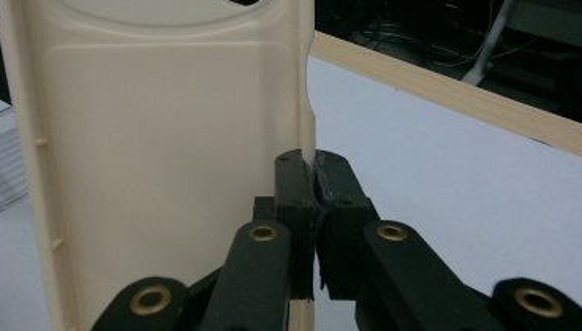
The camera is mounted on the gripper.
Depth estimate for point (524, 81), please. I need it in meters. 1.535 meters
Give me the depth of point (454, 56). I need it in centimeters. 167.0 centimeters
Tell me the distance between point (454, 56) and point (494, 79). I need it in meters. 0.227 meters
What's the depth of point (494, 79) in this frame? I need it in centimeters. 153.9 centimeters
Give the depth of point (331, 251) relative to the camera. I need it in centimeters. 7.6 centimeters
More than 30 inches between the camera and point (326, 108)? no
